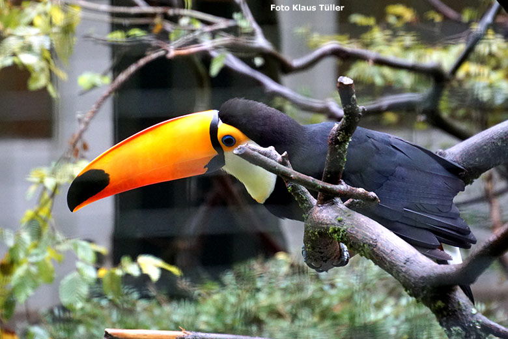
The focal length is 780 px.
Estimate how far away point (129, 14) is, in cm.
129.8
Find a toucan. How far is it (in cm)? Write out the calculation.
Pixel: (262, 124)
Edges: (93, 160), (461, 190)
Span in pixels = sqrt((461 - 93)^2 + (190 - 160)^2) = 369 px
Real span ≈ 43.0 cm
Depth = focal length * real span / span in pixels = 780 * 43.0 / 369 = 90.9 cm
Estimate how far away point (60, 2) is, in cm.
120.4
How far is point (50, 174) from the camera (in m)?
1.177
